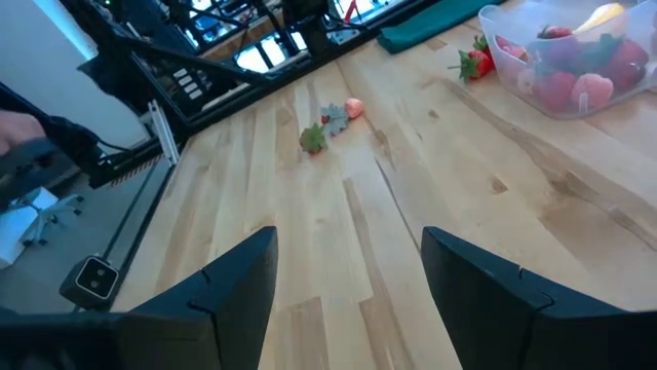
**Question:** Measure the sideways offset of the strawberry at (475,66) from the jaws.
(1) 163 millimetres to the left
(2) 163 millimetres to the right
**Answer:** (2) 163 millimetres to the right

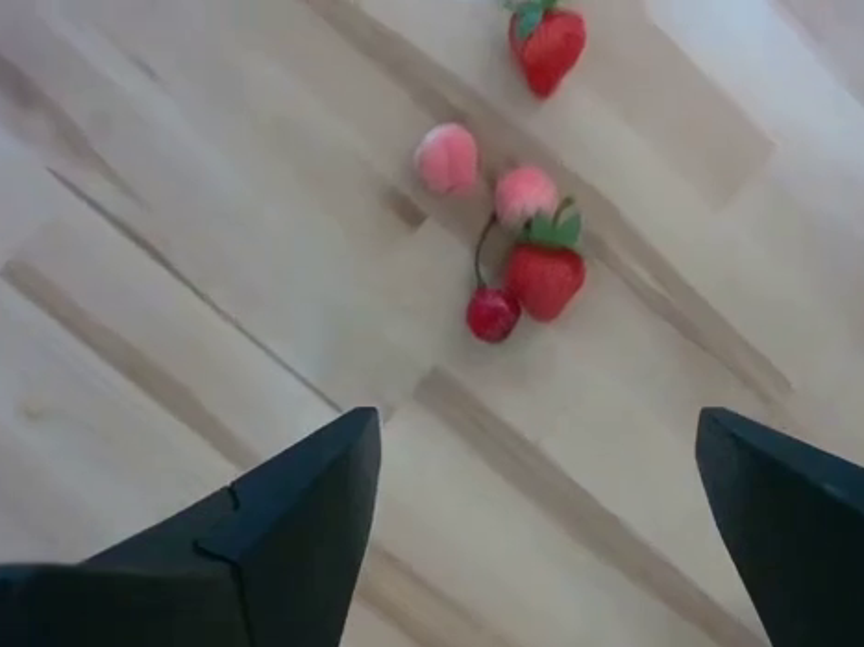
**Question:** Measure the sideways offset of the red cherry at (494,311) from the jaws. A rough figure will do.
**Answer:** 14 millimetres to the left.

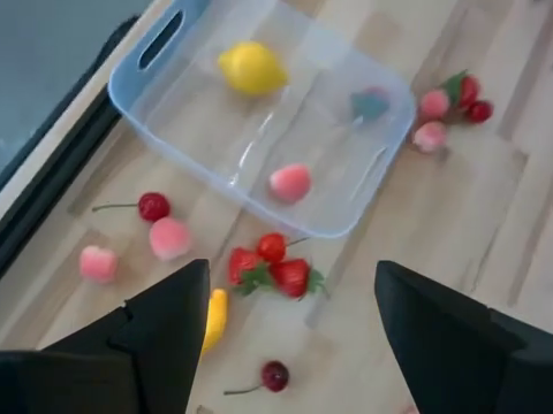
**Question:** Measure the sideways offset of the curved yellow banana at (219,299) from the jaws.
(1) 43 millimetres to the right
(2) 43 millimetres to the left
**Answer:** (2) 43 millimetres to the left

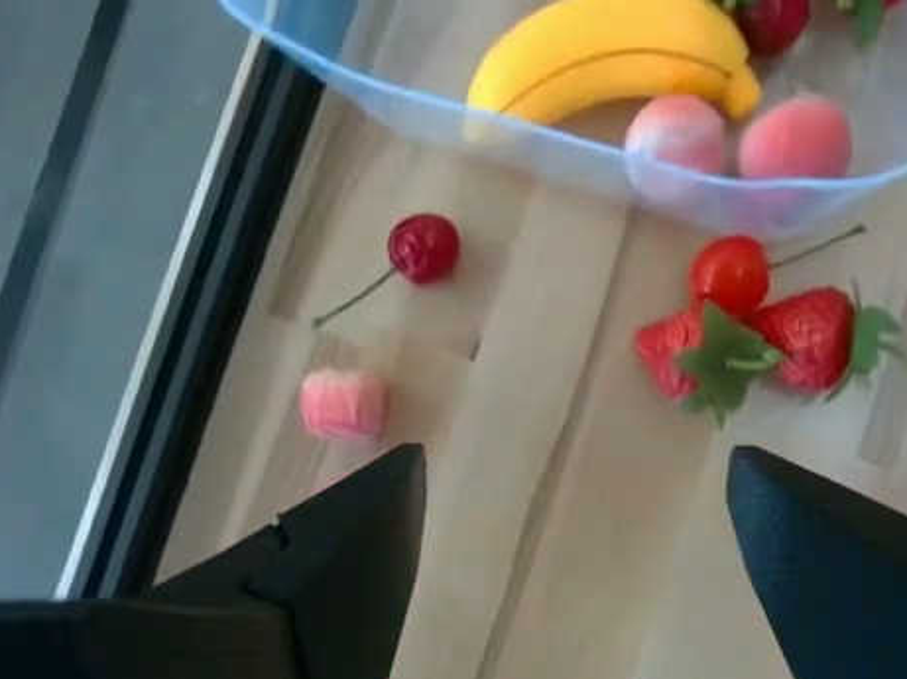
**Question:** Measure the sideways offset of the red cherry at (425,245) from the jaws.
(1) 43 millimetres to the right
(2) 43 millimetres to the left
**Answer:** (2) 43 millimetres to the left

